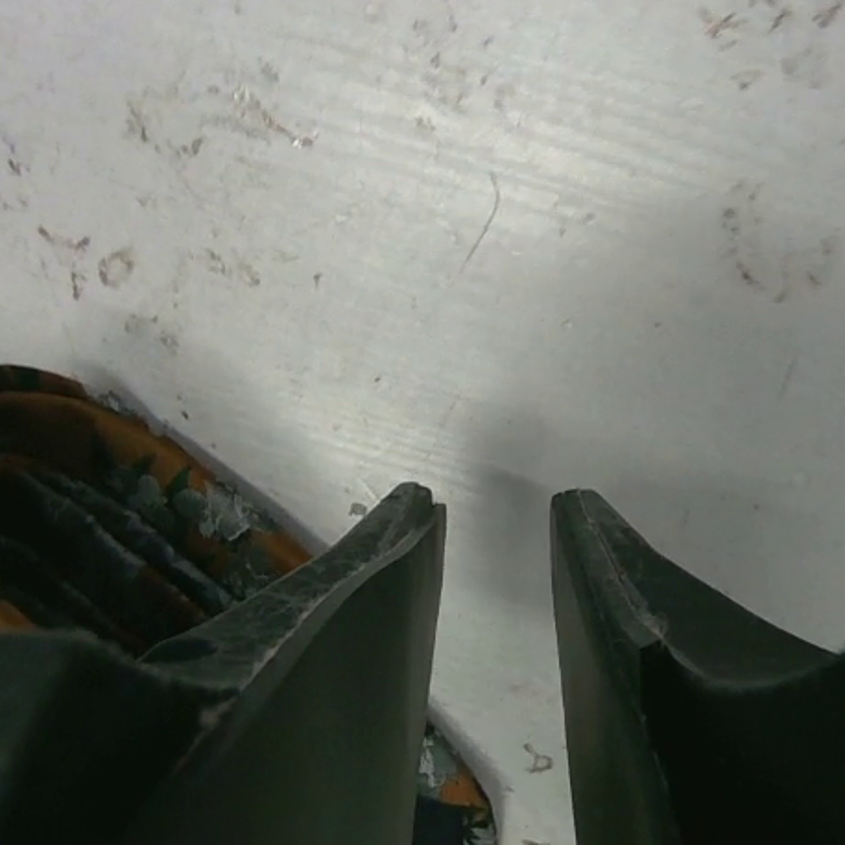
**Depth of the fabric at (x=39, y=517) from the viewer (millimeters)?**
about 169 mm

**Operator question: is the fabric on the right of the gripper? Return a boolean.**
false

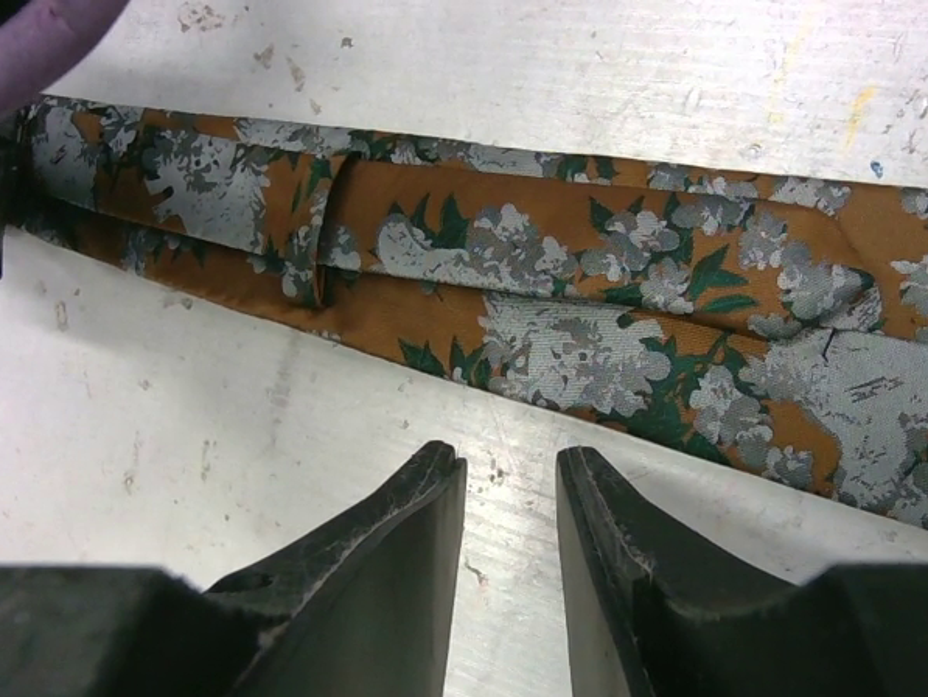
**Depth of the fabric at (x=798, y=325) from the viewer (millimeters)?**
about 160 mm

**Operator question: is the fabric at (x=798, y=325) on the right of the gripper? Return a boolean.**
true

